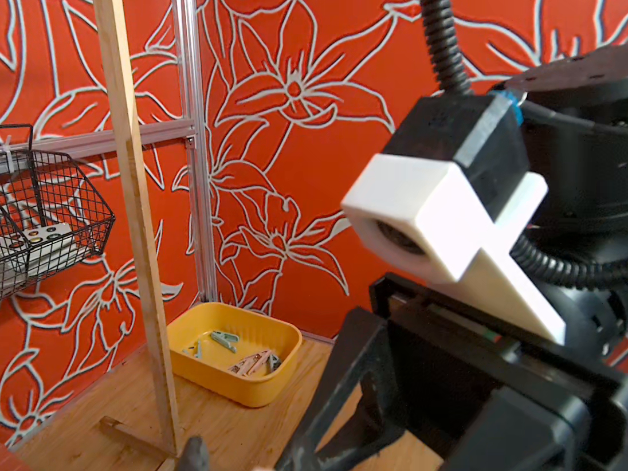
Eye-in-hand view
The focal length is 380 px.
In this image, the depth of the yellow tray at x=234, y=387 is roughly 61 cm.
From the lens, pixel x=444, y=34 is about 15 cm away.
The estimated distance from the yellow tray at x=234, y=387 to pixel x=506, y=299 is 55 cm.
